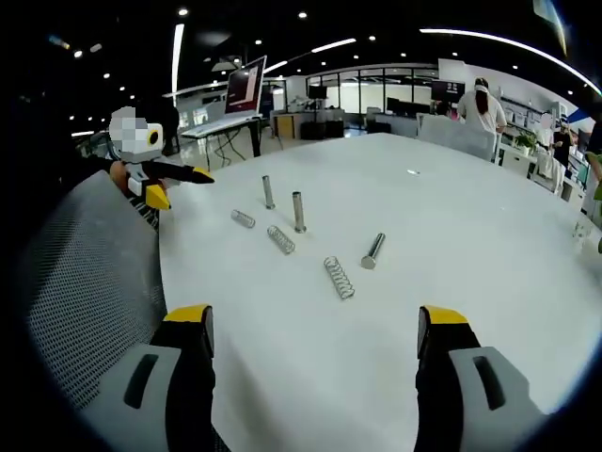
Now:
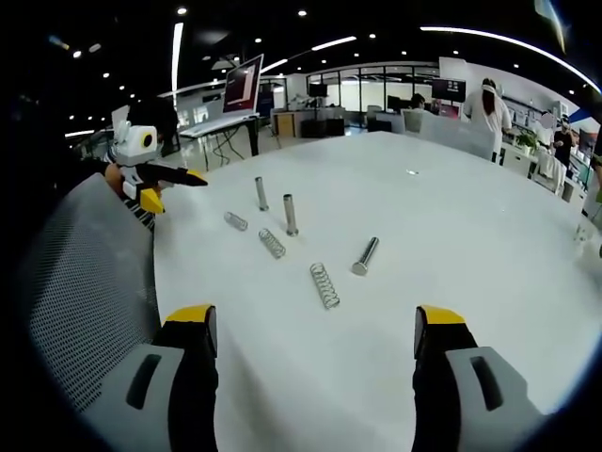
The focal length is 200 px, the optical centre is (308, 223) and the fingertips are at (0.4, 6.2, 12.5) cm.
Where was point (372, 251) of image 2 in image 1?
[379, 246]
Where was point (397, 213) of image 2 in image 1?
[400, 211]
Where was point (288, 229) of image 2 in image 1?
[296, 226]
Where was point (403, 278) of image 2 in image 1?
[409, 272]
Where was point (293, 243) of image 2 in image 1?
[301, 239]
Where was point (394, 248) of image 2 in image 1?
[398, 244]
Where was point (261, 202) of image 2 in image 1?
[268, 201]
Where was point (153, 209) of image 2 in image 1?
[159, 205]
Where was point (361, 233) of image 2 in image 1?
[367, 229]
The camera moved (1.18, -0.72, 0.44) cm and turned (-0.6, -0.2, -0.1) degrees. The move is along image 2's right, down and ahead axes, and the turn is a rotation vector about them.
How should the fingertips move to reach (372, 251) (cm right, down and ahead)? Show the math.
In image 1: (379, 246)
Lens distortion: small
Corrected for the turn = (379, 246) rotated by (0.6, 0.2, 0.1) degrees = (380, 244)
Shift in x = 380 − 372 = 8 px, too small to triangulate
Estimated depth ≈ 23.1 cm
Right of the camera ≈ 7.8 cm
Down from the camera ≈ 3.5 cm
From the fingertips = (right, down, depth) − fingertips = (7.8, 3.5, 23.1) − (0.4, 6.2, 12.5) = (7.4, -2.7, 10.6) cm
Between the fingers? no
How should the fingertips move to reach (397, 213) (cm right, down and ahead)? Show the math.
In image 1: (400, 211)
Lens distortion: small
Corrected for the turn = (400, 211) rotated by (0.6, 0.2, 0.1) degrees = (401, 209)
Shift in x = 401 − 397 = 4 px, too small to triangulate
Estimated depth ≈ 30.9 cm
Right of the camera ≈ 14.9 cm
Down from the camera ≈ -1.7 cm
From the fingertips = (right, down, depth) − fingertips = (14.9, -1.7, 30.9) − (0.4, 6.2, 12.5) = (14.5, -7.9, 18.4) cm
Between the fingers? no
